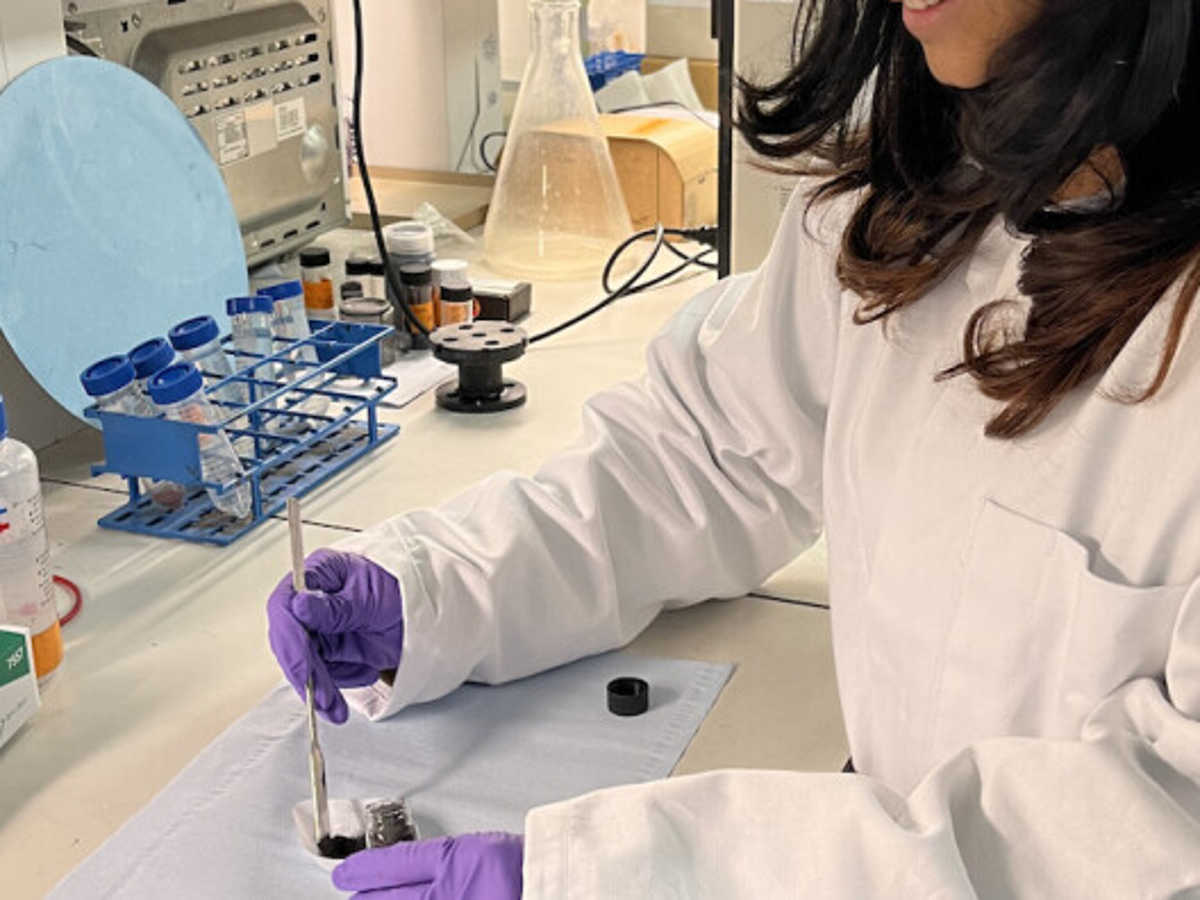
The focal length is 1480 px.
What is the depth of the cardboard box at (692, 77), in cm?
288.1
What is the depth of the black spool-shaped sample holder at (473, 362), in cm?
159.3
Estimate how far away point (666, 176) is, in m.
2.244
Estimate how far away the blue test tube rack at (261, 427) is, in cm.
139.7
